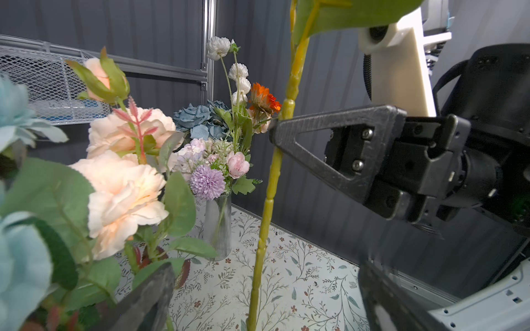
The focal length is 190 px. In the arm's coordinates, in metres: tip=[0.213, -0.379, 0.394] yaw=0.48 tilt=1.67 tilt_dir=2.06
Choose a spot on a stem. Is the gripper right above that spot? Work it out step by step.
Stem: pixel (297, 67)
Spot straight below the gripper: below the image
Offset right in the image ≈ 0.008 m
Offset up in the image ≈ 0.056 m
Image right, in the arm's axes = (cos(yaw), sin(yaw)) = (cos(0.48), sin(0.48)) = (0.887, 0.462)
Image up, in the arm's axes = (-sin(yaw), cos(yaw)) = (-0.462, 0.887)
Move = offset right * image right + offset up * image up = 0.008 * (0.887, 0.462) + 0.056 * (-0.462, 0.887) = (-0.019, 0.053) m
Target = tip + move = (0.213, -0.379) + (-0.019, 0.053) = (0.194, -0.326) m
Distance to move = sqrt((-0.019)^2 + 0.053^2) = 0.056 m
Lined up (within 0.02 m)? 0.056 >= 0.02, so no
